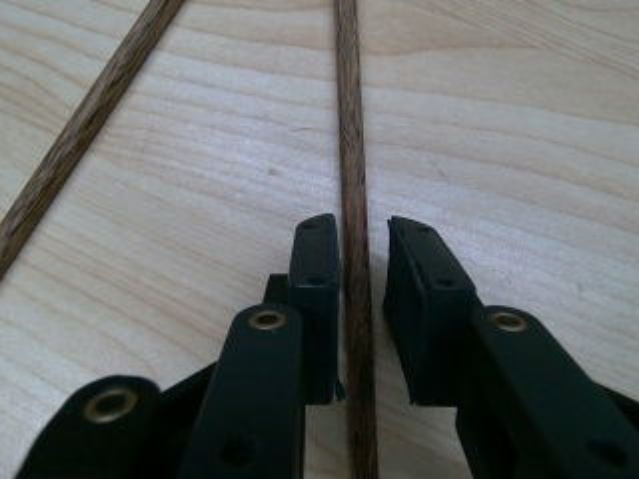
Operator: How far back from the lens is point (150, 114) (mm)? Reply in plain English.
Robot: Along the camera's viewing axis, point (150, 114) is 129mm out.
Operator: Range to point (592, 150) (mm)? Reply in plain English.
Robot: Looking through the camera, point (592, 150) is about 126mm away.
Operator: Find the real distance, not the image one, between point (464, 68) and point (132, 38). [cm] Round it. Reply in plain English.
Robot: A straight line from point (464, 68) to point (132, 38) would be 10cm long.
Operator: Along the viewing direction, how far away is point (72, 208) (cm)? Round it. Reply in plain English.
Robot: The camera sees point (72, 208) at a depth of 12cm.
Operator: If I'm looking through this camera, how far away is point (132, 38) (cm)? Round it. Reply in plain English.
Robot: In this image, the depth of point (132, 38) is roughly 14cm.
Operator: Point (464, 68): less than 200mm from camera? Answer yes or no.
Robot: yes
